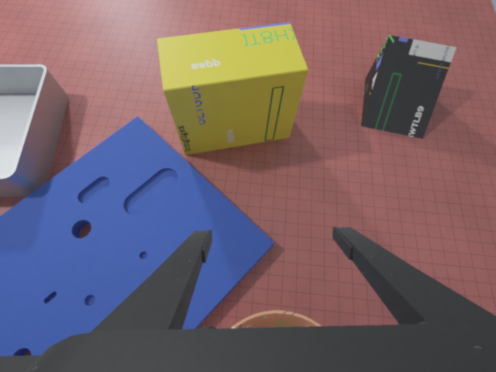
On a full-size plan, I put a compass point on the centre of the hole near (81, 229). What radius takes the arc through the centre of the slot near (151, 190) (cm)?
6.8
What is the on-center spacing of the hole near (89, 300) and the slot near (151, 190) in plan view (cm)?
10.3
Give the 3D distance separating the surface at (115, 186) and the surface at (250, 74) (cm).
16.2
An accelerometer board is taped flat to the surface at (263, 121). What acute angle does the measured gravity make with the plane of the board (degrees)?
0
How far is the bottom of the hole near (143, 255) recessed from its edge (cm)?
0.3
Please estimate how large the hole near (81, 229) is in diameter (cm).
1.7
